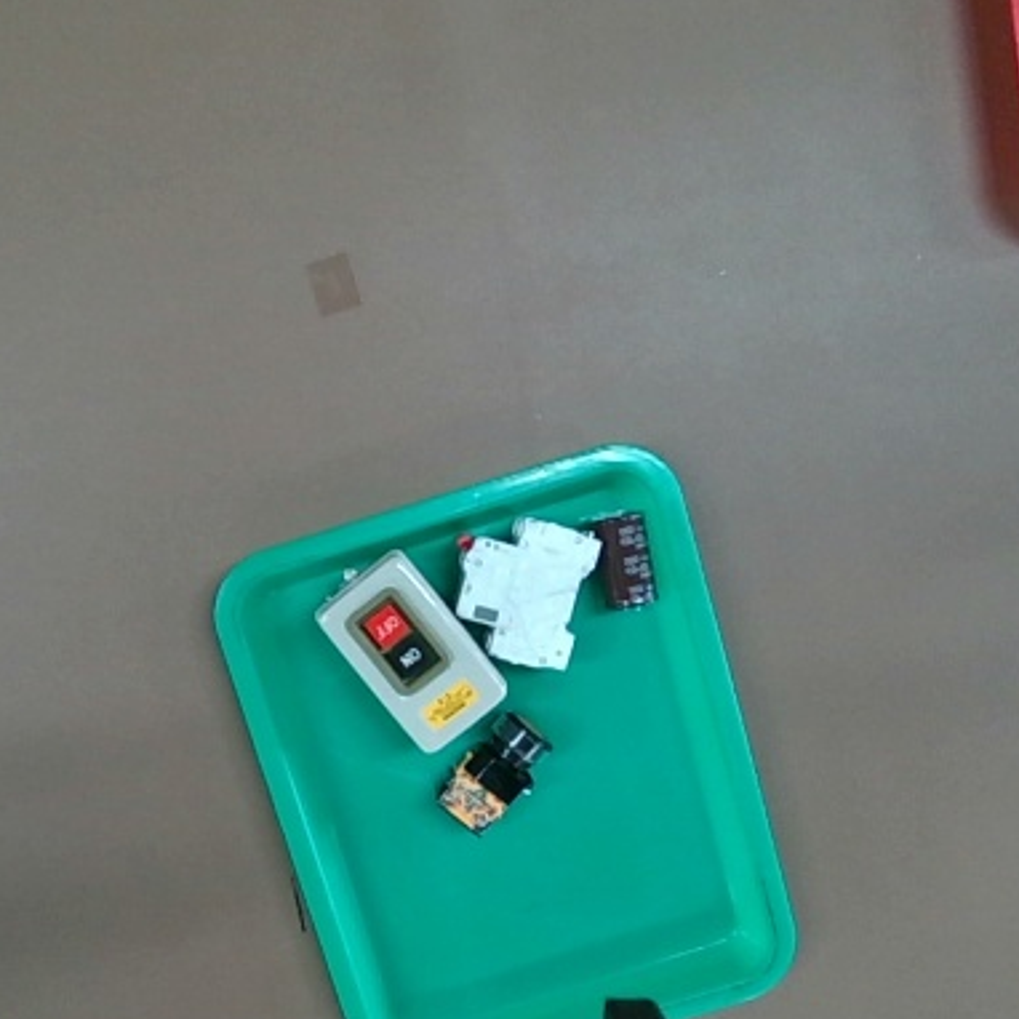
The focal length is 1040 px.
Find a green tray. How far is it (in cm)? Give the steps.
Position in the image: (630, 876)
Opposite edges: (287, 841), (738, 703)
Span in the image = sqrt((738 - 287)^2 + (841 - 703)^2) = 472 px
Actual span: about 26.3 cm
Distance from the camera = focal length * actual span / span in the image = 1040 * 26.3 / 472 = 57.9 cm
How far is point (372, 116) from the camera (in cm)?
55.2
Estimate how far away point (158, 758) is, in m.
0.597
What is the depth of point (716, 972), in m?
0.607
